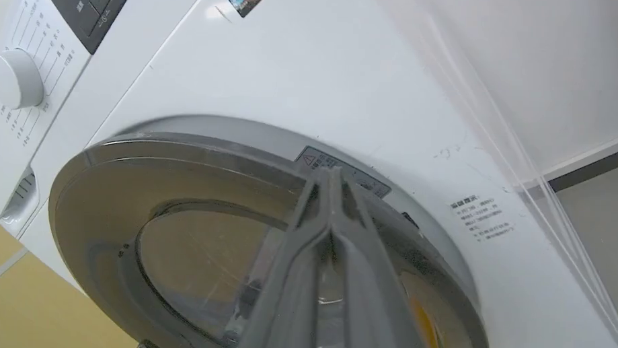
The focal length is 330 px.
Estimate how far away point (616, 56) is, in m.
0.61
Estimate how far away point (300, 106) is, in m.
0.24
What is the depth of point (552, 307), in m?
0.30
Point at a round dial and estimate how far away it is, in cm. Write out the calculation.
Pixel: (15, 79)
Endpoints: (10, 49), (19, 107)
Span in the image = sqrt((19 - 10)^2 + (107 - 49)^2) = 59 px
Actual span: about 5.5 cm
Distance from the camera = focal length * actual span / span in the image = 330 * 5.5 / 59 = 30.8 cm
